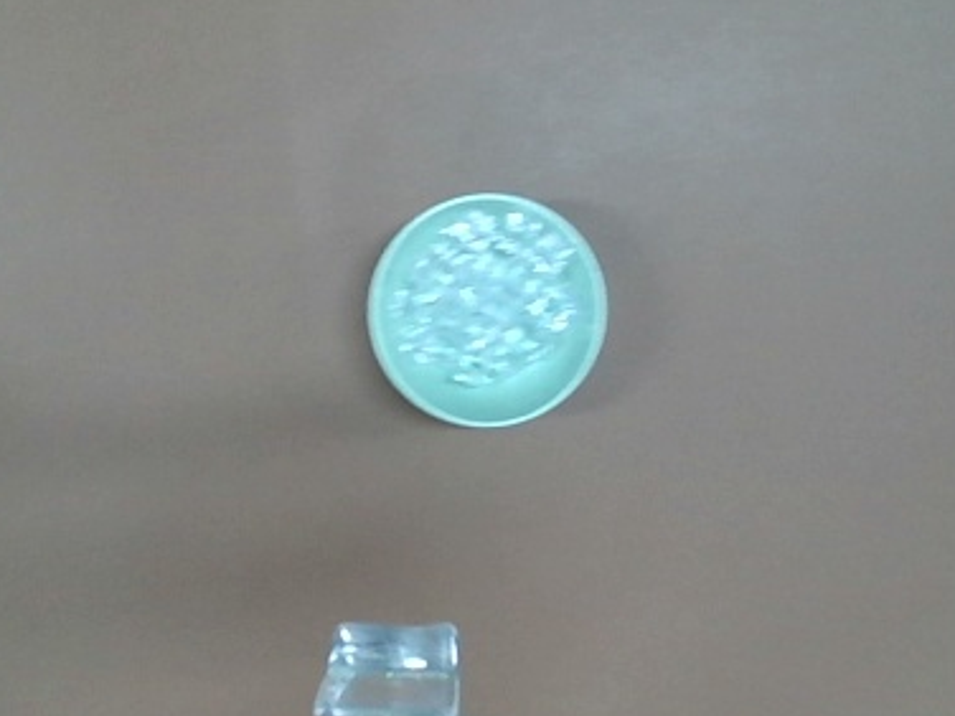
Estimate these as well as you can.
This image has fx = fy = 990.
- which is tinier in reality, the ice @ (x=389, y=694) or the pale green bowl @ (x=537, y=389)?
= ice
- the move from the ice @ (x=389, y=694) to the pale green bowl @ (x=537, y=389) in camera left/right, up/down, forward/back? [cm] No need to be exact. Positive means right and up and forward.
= (6, 6, 43)
